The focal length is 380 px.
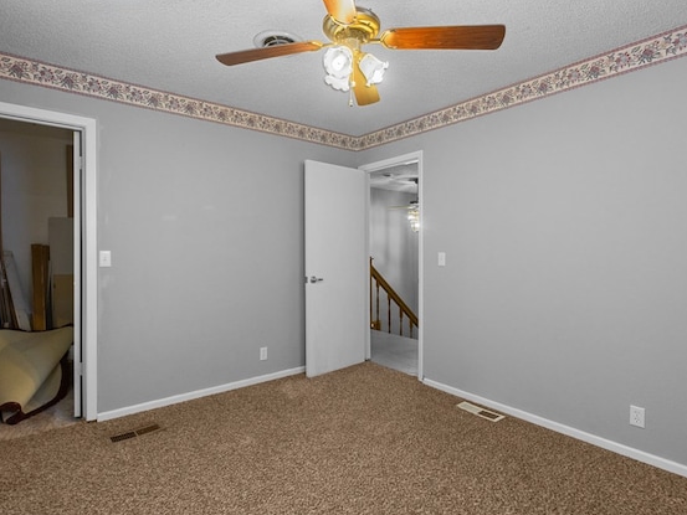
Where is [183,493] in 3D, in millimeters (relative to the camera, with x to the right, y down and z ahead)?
(-811, 1194, 1933)

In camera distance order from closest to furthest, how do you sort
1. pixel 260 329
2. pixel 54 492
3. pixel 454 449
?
pixel 54 492, pixel 454 449, pixel 260 329

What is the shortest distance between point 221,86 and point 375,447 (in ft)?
8.86

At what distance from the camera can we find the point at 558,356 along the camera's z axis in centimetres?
263

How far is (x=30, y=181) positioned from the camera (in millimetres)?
4156

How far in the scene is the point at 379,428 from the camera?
2633 mm

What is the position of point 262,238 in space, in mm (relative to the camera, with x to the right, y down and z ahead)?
(-742, -170, 3519)

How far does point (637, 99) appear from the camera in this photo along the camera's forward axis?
228 cm

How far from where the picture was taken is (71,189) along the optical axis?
432cm

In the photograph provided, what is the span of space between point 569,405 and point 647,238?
116 centimetres

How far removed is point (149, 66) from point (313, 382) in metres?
2.78

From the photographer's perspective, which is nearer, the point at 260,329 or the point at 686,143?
the point at 686,143

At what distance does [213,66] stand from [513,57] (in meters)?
1.92

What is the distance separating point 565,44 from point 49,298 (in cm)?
525

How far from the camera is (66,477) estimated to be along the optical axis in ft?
6.75

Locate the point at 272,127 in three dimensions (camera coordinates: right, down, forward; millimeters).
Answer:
(-654, -1202, 3538)

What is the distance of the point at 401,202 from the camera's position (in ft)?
24.4

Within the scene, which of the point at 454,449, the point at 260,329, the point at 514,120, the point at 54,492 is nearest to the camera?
the point at 54,492

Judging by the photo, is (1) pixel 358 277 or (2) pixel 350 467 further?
(1) pixel 358 277

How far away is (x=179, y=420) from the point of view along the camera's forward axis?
9.02 ft

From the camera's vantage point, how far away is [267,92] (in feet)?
9.58

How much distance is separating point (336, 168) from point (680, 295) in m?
2.75

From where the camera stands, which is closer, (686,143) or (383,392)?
(686,143)
